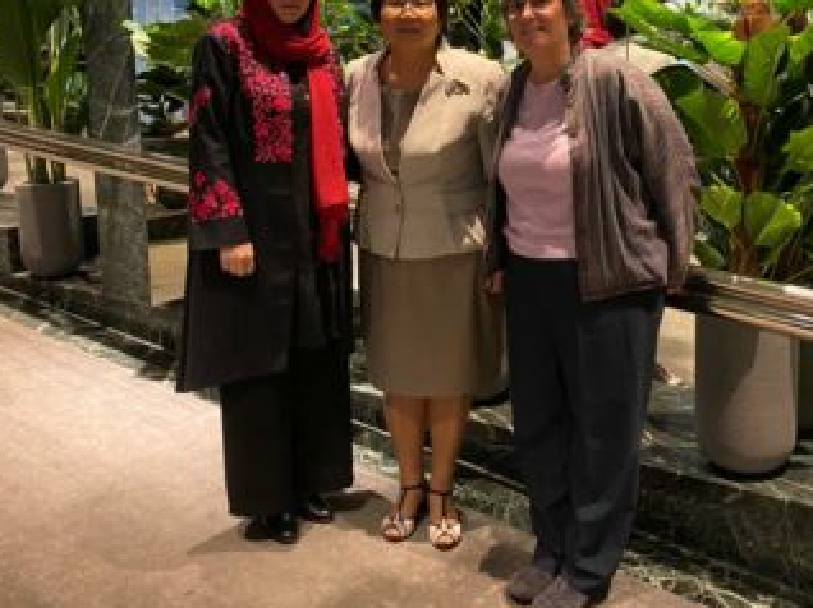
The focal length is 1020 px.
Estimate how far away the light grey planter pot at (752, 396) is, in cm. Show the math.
Opposite edges: (746, 323), (745, 477)
True span ≈ 36.7 cm
Apparent span = √((746 − 745)² + (477 − 323)²) = 154 px
Distance from the camera = focal length × true span ÷ apparent span = 1020 × 36.7 ÷ 154 = 243.1 cm
